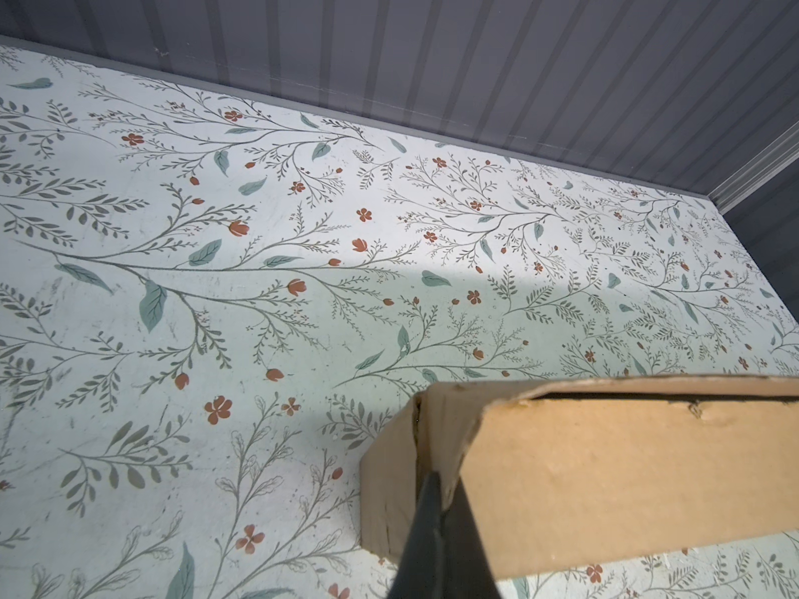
- How far to the side of the end effector does the cardboard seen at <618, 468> lie? Use a full sentence.
- Laterally, the cardboard lies away from the gripper tips by 6.5 cm right.
- How far forward must the end effector still travel before its fingertips draw level with the cardboard? Use a full sentence.
- The cardboard lies ahead of the gripper tips, along the gripper axis, by 2.0 cm.
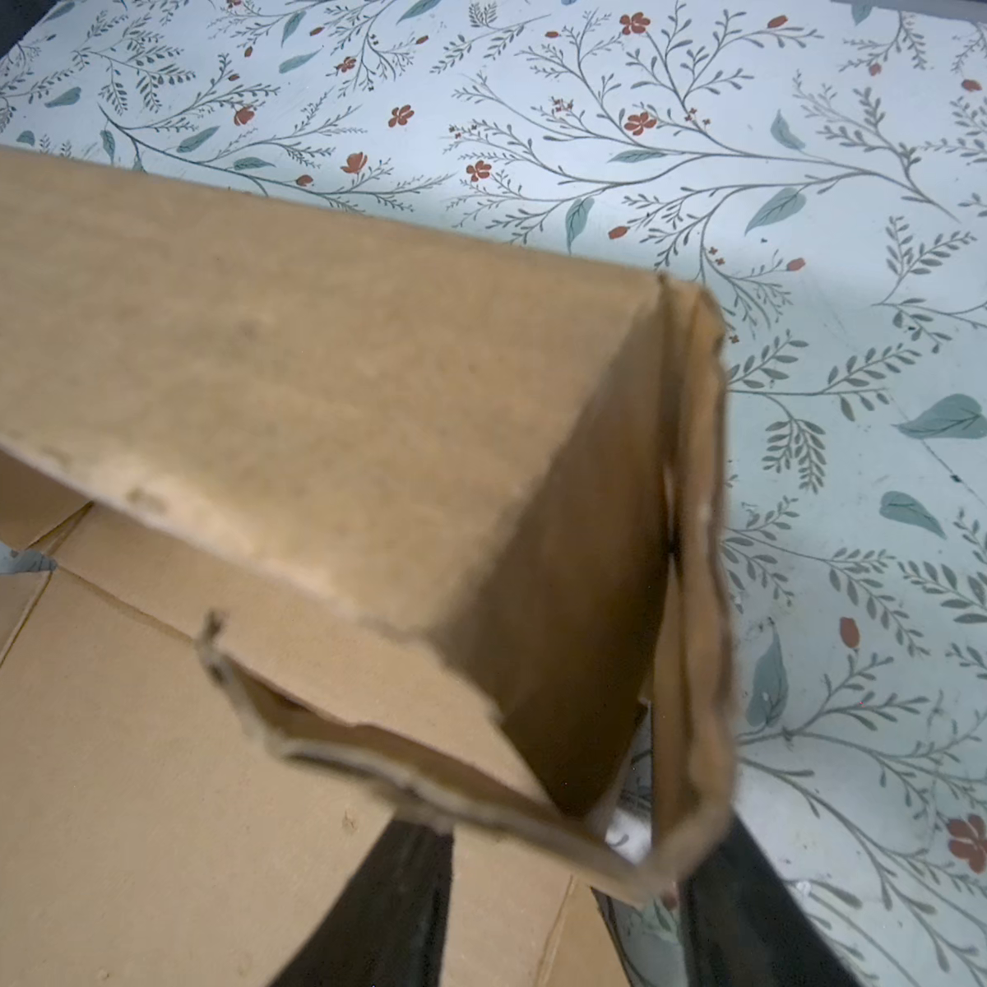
- How far to the side of the end effector does the cardboard seen at <108, 848> lie? Use a full sentence.
- Laterally, the cardboard seen at <108, 848> lies away from the gripper tips by 17.0 cm left.
- How far forward must the end effector still travel before its fingertips draw level with the cardboard seen at <108, 848>? Use a full sentence.
- The cardboard seen at <108, 848> lies ahead of the gripper tips, along the gripper axis, by 6.9 cm.
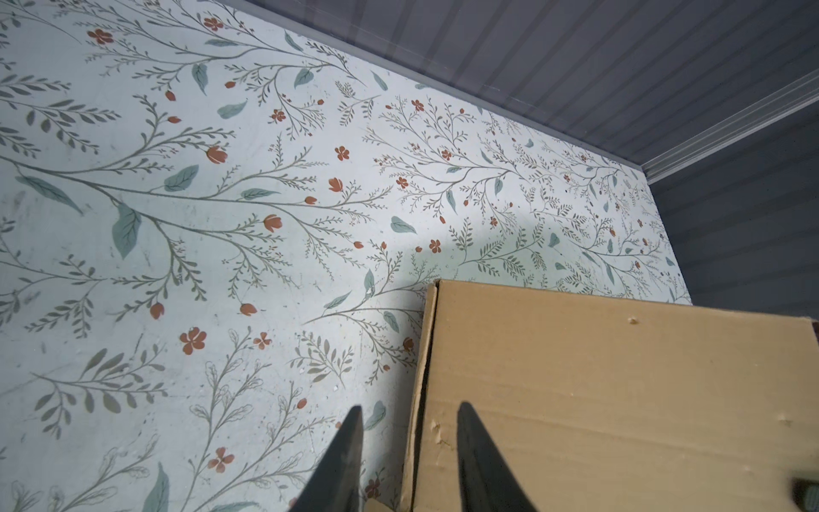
- How far to the side of the end effector does the cardboard seen at <644, 406> lie? Use a full sentence.
- Laterally, the cardboard seen at <644, 406> lies away from the gripper tips by 18.2 cm right.
- How far forward must the end effector still travel before its fingertips draw level with the cardboard seen at <644, 406>? Use a full sentence.
- The cardboard seen at <644, 406> lies ahead of the gripper tips, along the gripper axis, by 8.5 cm.
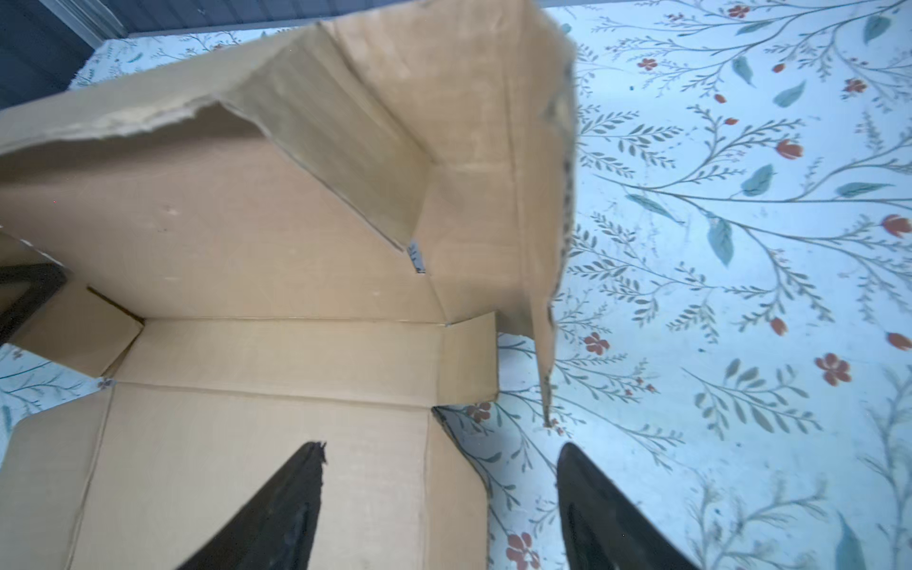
- How far to the side of the end effector does the box seen at <235, 186> lie? Use a full sentence.
- Laterally, the box seen at <235, 186> lies away from the gripper tips by 8.3 cm left.
- How far forward must the end effector still travel before its fingertips draw level with the box seen at <235, 186>? Use a full sentence.
- The box seen at <235, 186> lies ahead of the gripper tips, along the gripper axis, by 7.5 cm.
